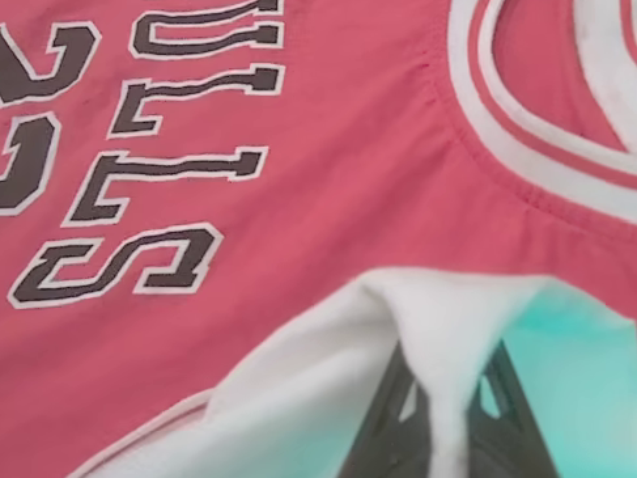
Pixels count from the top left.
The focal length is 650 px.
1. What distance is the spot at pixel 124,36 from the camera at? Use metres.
approx. 0.265m
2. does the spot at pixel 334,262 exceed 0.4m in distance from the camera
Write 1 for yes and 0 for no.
0
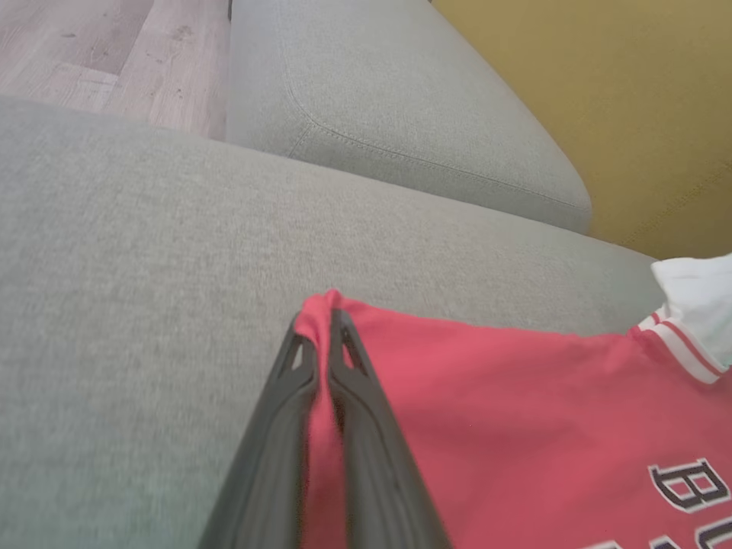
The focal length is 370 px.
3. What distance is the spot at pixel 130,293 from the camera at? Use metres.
approx. 0.145m
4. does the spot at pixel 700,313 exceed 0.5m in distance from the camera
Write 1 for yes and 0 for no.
0
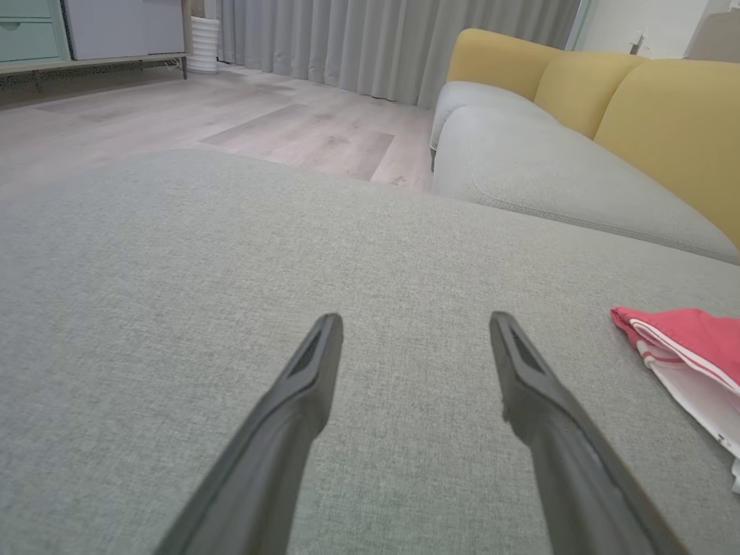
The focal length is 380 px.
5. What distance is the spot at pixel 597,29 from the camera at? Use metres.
approx. 2.443m
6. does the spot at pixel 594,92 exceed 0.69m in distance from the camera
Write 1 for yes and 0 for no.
1
